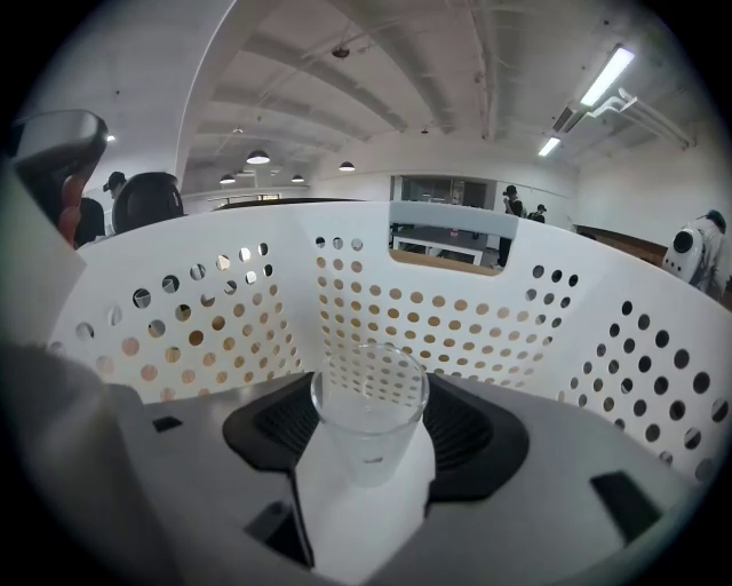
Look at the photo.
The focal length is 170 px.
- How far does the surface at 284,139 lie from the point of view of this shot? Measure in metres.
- 4.241 m
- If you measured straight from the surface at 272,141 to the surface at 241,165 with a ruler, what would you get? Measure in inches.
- 59.7 in
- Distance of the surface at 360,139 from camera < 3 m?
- no
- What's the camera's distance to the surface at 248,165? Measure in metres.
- 4.692 m
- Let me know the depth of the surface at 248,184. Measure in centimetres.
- 525.1 cm
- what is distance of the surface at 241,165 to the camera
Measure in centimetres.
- 458.3 cm
